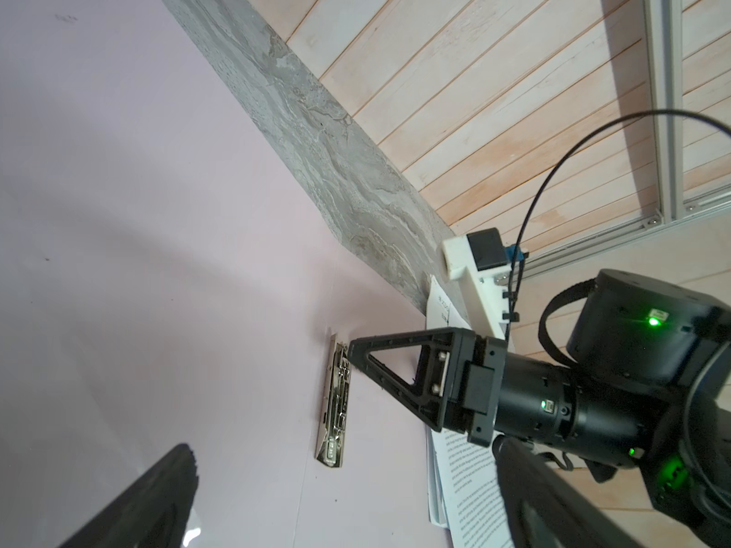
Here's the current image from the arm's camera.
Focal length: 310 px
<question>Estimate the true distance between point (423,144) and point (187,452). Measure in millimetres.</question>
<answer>Roughly 592 millimetres in a straight line.</answer>
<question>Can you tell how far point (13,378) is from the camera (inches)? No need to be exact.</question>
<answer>It's 5 inches away.</answer>
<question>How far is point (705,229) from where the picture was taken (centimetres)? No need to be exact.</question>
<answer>Its depth is about 71 centimetres.</answer>
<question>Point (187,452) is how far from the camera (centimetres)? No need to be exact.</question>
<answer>Maybe 9 centimetres.</answer>
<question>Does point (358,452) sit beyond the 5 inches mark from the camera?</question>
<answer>Yes</answer>
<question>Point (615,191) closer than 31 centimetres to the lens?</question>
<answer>No</answer>
